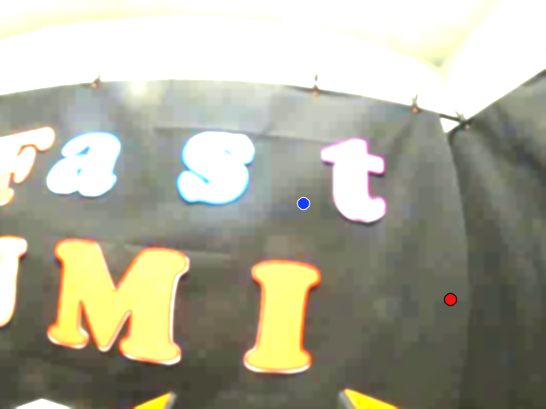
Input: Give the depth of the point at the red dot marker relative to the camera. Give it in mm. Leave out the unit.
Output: 748
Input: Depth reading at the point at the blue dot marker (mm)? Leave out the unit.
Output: 809
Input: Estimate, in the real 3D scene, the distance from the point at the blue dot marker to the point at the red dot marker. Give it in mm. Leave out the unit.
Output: 498
